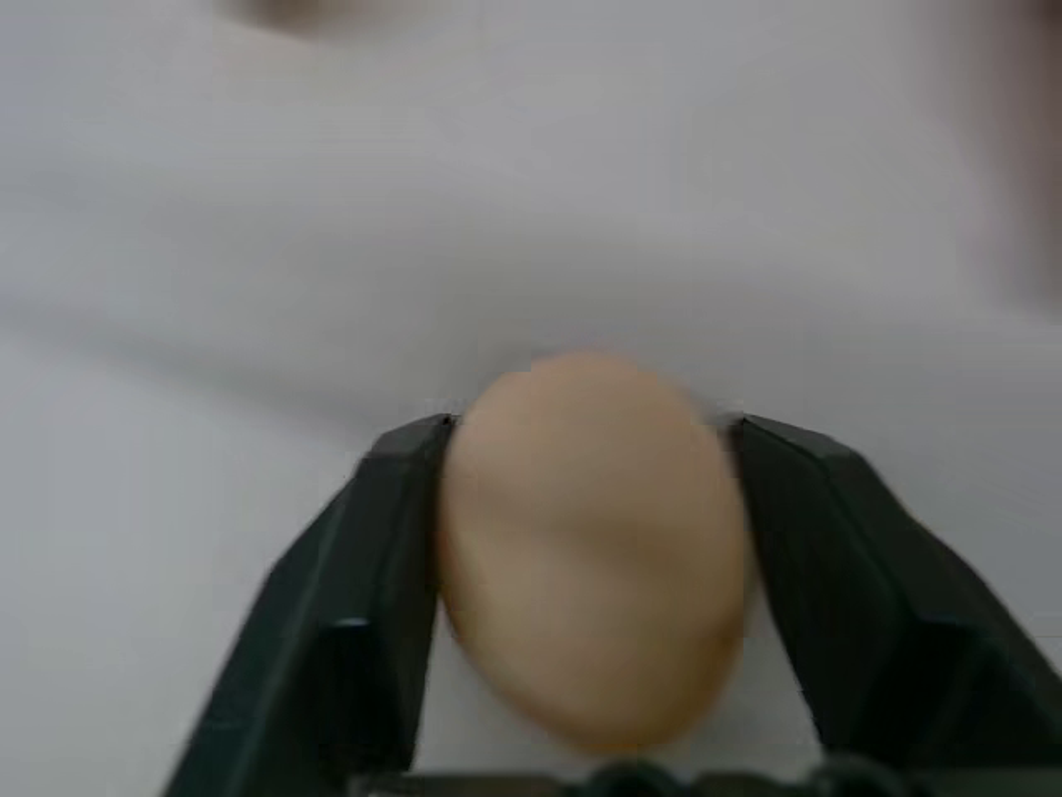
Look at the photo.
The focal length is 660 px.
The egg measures 3.9cm across.
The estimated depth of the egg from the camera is 7.7cm.
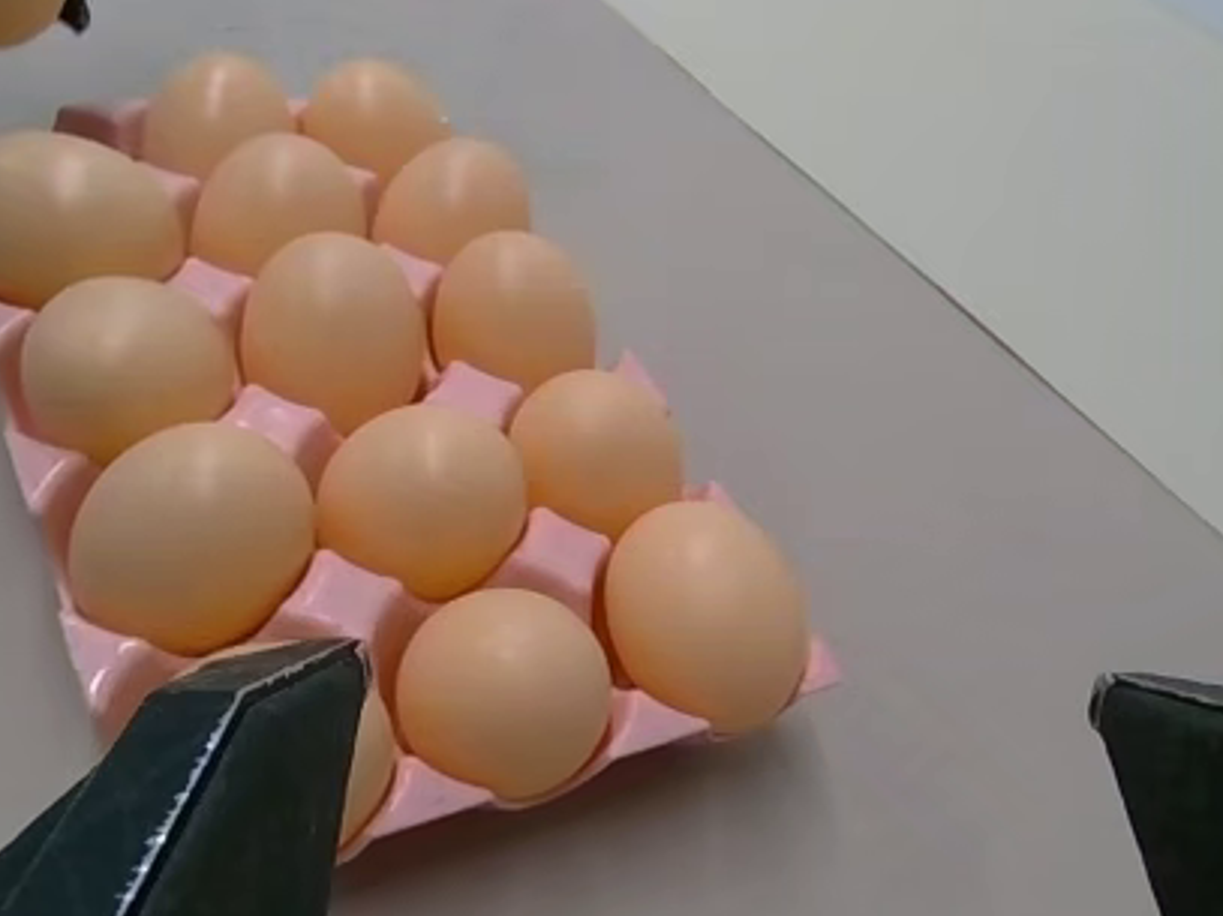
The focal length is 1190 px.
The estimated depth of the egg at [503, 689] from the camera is 20.4cm.
